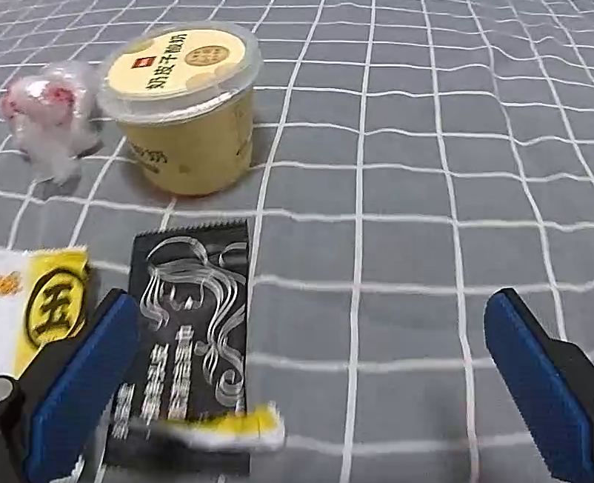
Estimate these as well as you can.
Estimate the distance between the camera and the point at (x=367, y=382). A rough figure will do. Use a full sentence.
Along the camera's viewing axis, the point at (x=367, y=382) is 18 cm out.
please estimate depth for the point at (x=509, y=78)
A rough figure will do. Use a full sentence.
Measured from the camera, the point at (x=509, y=78) is 30 cm away.
Give me the range from the camera to the bed @ (x=528, y=135). A rough figure will do. Tell me briefly.
The bed @ (x=528, y=135) is at a depth of 26 cm.
What's the distance to the cup @ (x=187, y=106) from the camera position? A rough figure will do. Use a full sentence.
The distance between the camera and the cup @ (x=187, y=106) comes out to 19 cm.
